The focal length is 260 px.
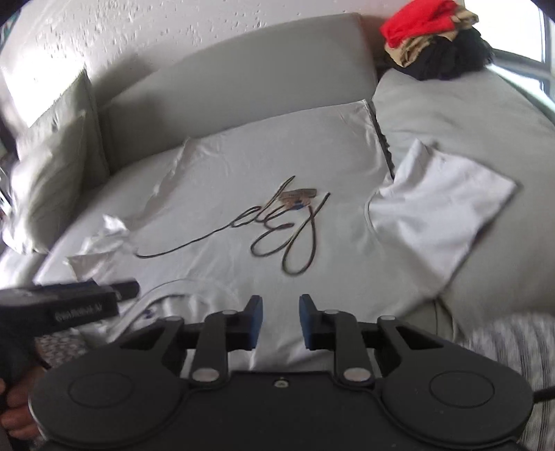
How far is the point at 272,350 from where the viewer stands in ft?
0.55

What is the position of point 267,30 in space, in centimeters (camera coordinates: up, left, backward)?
(50.5, 3.4, -45.7)

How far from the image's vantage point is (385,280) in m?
0.19

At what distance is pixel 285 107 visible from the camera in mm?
539

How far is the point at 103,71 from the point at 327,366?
111.0 centimetres

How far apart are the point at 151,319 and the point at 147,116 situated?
26.22 inches

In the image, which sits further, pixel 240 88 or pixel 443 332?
pixel 240 88

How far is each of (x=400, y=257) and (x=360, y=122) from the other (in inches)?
12.88

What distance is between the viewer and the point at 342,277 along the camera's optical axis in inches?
7.89

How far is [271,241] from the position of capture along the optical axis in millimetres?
253

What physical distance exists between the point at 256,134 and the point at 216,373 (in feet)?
1.66

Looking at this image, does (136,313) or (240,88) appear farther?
(240,88)

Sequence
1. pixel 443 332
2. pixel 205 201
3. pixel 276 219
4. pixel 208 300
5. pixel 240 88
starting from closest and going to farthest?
1. pixel 443 332
2. pixel 208 300
3. pixel 276 219
4. pixel 205 201
5. pixel 240 88

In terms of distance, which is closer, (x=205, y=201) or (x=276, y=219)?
(x=276, y=219)

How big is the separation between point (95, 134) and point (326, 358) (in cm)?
93.3

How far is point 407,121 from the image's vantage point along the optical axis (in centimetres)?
33.6

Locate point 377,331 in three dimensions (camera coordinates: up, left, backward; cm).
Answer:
(-3.1, -3.4, -8.4)

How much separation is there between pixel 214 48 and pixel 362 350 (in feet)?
2.32

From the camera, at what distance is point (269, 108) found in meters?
0.55

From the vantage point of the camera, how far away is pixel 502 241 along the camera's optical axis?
165 millimetres

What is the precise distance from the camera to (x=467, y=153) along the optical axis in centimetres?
23.2

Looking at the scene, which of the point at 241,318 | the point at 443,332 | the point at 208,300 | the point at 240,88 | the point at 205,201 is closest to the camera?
the point at 241,318

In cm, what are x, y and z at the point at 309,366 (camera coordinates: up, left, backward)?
(-8.7, -2.0, -16.6)
